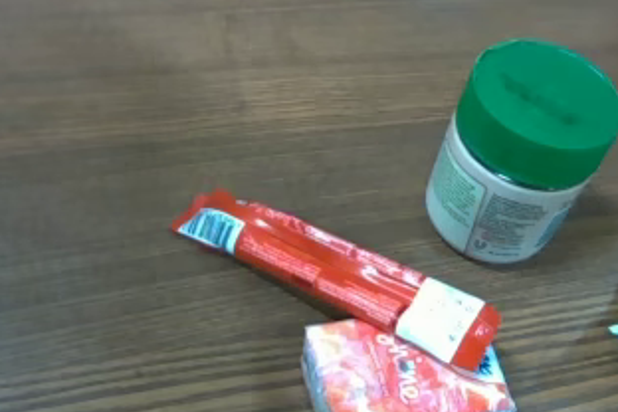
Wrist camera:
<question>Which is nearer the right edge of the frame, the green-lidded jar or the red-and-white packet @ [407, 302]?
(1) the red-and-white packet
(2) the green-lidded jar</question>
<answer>(2)</answer>
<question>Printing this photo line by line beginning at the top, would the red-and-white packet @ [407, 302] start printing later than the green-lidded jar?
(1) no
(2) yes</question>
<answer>(2)</answer>
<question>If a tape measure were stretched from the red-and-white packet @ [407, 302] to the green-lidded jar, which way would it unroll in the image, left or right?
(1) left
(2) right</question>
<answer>(2)</answer>
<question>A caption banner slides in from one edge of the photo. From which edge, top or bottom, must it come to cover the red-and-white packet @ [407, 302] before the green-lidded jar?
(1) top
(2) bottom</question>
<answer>(2)</answer>
